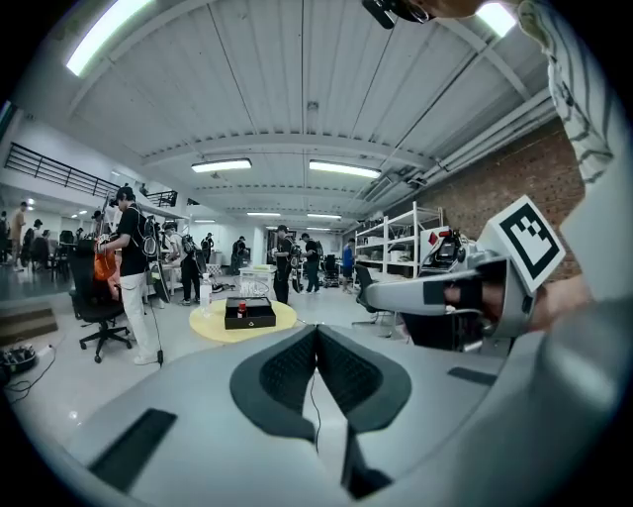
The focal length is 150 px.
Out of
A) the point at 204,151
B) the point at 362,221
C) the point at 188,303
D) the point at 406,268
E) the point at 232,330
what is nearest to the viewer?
the point at 232,330

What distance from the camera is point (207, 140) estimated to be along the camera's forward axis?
5.879 feet

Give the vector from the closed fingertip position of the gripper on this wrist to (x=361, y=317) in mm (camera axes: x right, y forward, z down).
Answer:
(833, 2467, 1139)

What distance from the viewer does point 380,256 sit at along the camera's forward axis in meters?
3.47

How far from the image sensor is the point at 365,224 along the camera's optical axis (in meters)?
4.25

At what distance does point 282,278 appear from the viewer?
258.3 cm

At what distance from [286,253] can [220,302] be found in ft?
5.70

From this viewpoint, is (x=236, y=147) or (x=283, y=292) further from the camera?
(x=283, y=292)

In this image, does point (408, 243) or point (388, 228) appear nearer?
point (408, 243)

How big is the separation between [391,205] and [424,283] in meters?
4.52

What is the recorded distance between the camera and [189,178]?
9.667 feet

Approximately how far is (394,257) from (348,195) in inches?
84.39

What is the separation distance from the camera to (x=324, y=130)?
1.82 m

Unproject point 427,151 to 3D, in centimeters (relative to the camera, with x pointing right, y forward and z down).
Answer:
(186.5, 185.7, -170.7)

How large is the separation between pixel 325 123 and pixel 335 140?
303 millimetres

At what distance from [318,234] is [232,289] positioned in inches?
131.64

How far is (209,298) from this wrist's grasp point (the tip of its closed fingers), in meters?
0.80

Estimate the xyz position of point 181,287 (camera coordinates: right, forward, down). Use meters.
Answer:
(-3.482, 3.042, 0.897)

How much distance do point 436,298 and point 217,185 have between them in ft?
16.12

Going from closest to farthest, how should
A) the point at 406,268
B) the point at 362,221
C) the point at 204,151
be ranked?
1. the point at 204,151
2. the point at 406,268
3. the point at 362,221

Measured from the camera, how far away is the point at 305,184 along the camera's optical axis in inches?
143.14

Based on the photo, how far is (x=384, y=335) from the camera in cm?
182.0

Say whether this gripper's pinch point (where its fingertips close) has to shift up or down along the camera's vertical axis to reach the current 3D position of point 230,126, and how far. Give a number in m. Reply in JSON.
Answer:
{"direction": "up", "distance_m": 1.916}

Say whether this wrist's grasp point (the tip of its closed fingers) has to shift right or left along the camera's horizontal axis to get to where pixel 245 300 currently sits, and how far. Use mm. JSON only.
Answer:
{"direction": "left", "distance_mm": 414}

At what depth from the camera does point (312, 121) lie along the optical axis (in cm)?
165.9

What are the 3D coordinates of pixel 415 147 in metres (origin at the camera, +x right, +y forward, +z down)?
(1.622, 1.855, -1.725)

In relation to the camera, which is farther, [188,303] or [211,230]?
[211,230]
